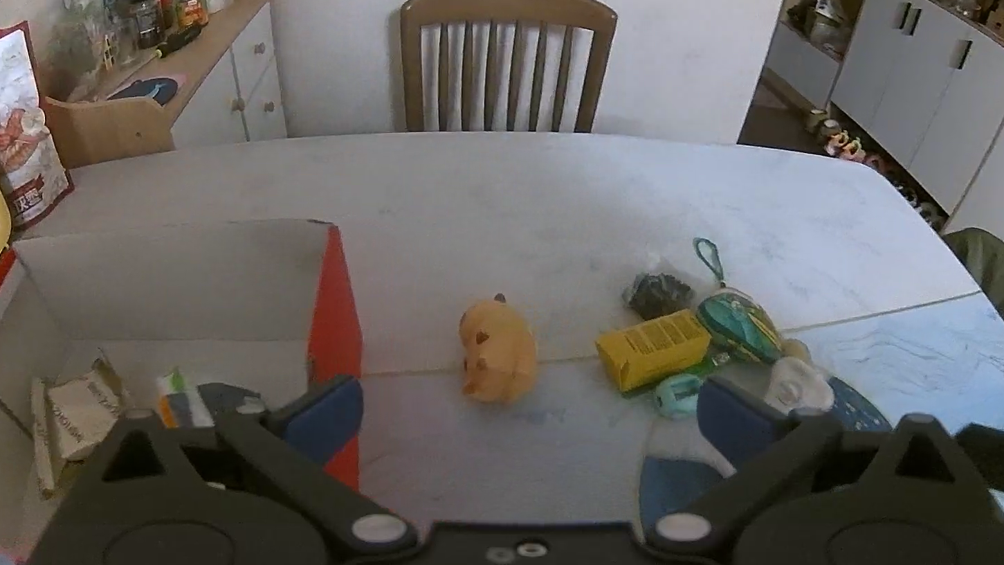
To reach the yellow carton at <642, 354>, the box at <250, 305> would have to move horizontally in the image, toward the right.
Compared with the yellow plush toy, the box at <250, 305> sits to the left in the photo.
